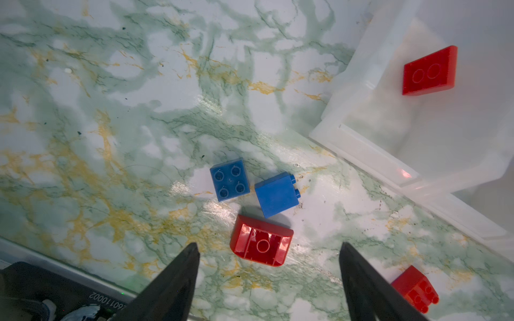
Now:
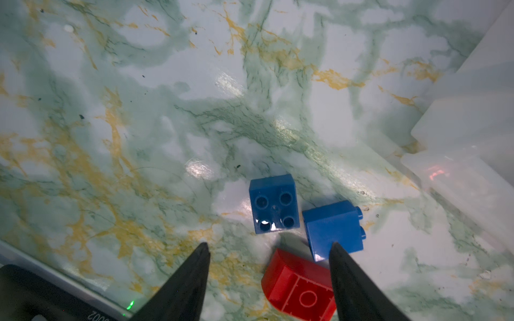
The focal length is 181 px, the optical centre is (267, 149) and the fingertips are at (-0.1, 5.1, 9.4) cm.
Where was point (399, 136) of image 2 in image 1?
[314, 121]
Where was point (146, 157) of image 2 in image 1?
[132, 157]
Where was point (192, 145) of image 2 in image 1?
[166, 145]
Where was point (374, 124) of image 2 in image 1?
[295, 115]
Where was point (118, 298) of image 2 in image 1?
[114, 278]
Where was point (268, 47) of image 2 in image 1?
[215, 71]
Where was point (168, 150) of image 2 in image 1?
[148, 150]
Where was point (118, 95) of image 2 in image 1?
[107, 114]
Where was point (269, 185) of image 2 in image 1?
[224, 164]
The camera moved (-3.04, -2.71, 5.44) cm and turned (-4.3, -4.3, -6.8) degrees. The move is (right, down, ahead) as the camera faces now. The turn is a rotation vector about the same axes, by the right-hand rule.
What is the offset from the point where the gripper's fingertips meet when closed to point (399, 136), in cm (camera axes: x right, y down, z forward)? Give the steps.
Same point in image 1: (314, 121)
Lens distortion: small
Corrected for the turn = (314, 121) rotated by (4.3, 4.3, 6.8) degrees = (334, 113)
Shift in x = 334 − 399 = -65 px
Pixels from centre = 334 − 267 = 67 px
Depth = (focal length × move right − pixels from centre × move ahead) / shift = (181 × (-3.04) − 67 × 5.44) / (-65) = (-550.24 − 364.48) / (-65) = -914.72 / (-65) = 14.1 cm
Right of the camera = (x − centre x) × depth / focal length = (399 − 267) × 14.1 / 181 = 10.3 cm
Down from the camera = (y − centre y) × depth / focal length = (136 − 149) × 14.1 / 181 = -1.0 cm
From the fingertips = (right, down, depth) − fingertips = (10.3, -1.0, 14.1) − (-0.1, 5.1, 9.4) = (10.4, -6.1, 4.7) cm
Would the fingertips close on that exact spot? no
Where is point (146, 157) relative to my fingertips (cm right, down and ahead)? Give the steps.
Same point in image 1: (132, 157)
Lens distortion: small
Corrected for the turn = (132, 157) rotated by (4.3, 4.3, 6.8) degrees = (152, 129)
Shift in y = 129 − 157 = -28 px
Pixels from centre = 129 − 149 = -20 px
Depth = (focal length × move down − pixels from centre × move ahead) / shift = (181 × (-2.71) − (-20) × 5.44) / (-28) = (-490.51 − (-108.8)) / (-28) = -381.71 / (-28) = 13.6 cm
Right of the camera = (x − centre x) × depth / focal length = (146 − 267) × 13.6 / 181 = -9.1 cm
Down from the camera = (y − centre y) × depth / focal length = (157 − 149) × 13.6 / 181 = 0.6 cm
From the fingertips = (right, down, depth) − fingertips = (-9.1, 0.6, 13.6) − (-0.1, 5.1, 9.4) = (-9.0, -4.5, 4.2) cm
Would the fingertips close on that exact spot? no
